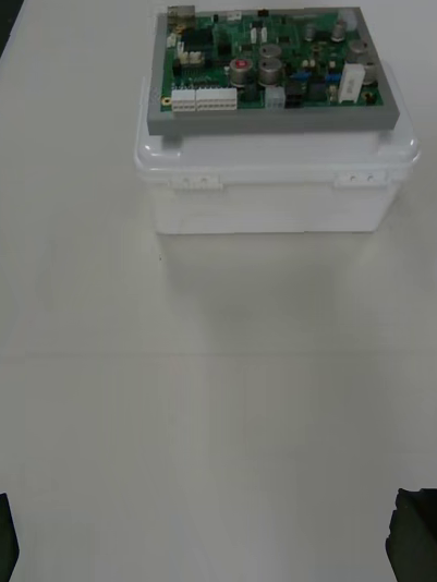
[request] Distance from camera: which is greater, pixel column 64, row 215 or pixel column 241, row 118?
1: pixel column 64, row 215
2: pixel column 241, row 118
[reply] 1
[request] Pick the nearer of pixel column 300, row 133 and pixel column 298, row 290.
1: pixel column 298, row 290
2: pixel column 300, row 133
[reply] 2
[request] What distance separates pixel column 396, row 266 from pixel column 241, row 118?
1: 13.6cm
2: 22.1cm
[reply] 2
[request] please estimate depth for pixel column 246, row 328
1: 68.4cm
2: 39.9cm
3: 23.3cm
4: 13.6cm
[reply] 2
